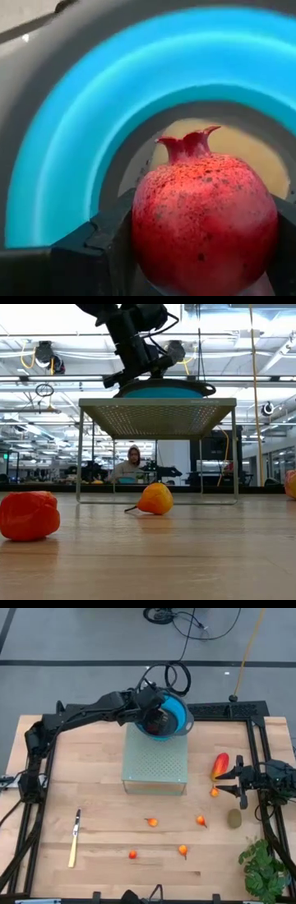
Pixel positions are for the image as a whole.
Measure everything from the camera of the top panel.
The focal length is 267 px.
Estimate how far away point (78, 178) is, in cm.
11.2
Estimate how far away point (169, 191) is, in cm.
7.3
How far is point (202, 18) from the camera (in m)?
0.118
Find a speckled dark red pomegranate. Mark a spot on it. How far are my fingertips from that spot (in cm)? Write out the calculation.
Where the fingertips would meet: pixel (197, 197), depth ≈ 11.0 cm
Speckled dark red pomegranate: pixel (203, 215), depth ≈ 6.8 cm
Ahead = object depth - fingertip depth = 6.8 - 11.0 = -4.2 cm
Right of the fingertips ≈ -0.2 cm
Down from the fingertips ≈ -0.3 cm
Distance = √(ahead² + right² + down²) = √((-4.2)² + (-0.2)² + (-0.3)²) = 4.2 cm
